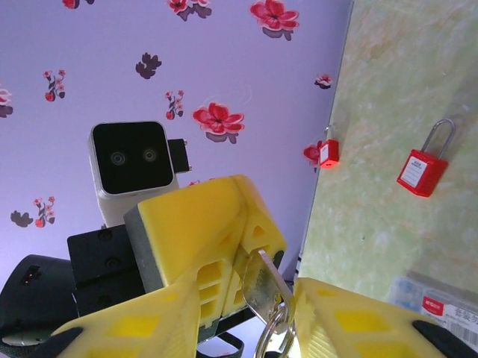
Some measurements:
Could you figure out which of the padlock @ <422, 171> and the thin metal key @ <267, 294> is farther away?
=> Looks like the padlock.
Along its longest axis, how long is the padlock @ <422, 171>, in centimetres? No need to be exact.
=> Probably 9 cm.
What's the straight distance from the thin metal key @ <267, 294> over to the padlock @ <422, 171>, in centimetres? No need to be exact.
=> Roughly 31 cm in a straight line.
